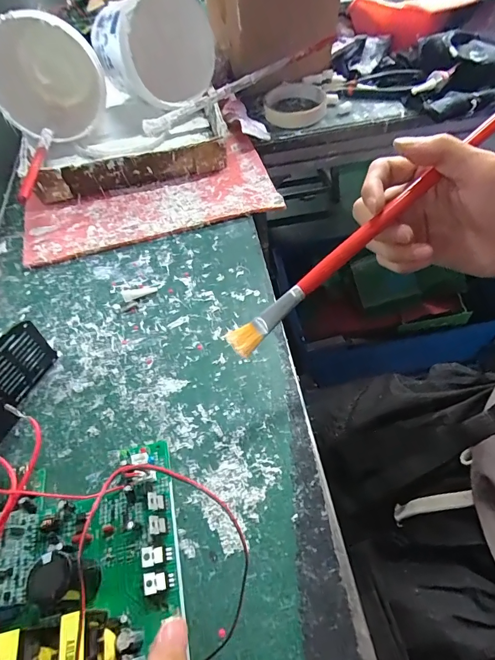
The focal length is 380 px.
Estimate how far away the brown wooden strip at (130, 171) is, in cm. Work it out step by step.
Endpoints: (36, 188), (226, 155)
Real size ≈ 22.0 cm
Size in pixels = √((226 − 36)² + (188 − 155)²) = 193 px
Depth = focal length × real size / size in pixels = 380 × 22.0 / 193 = 43.3 cm
